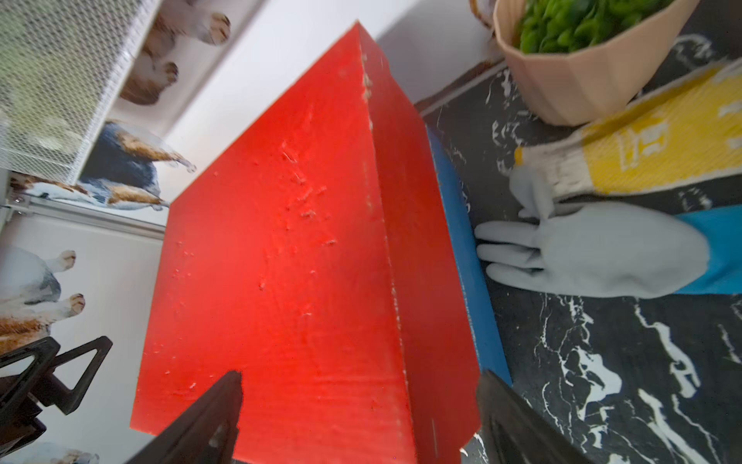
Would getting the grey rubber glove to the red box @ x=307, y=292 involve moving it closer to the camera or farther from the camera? closer
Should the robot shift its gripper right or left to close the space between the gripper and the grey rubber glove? right
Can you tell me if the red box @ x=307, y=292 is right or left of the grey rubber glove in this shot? left
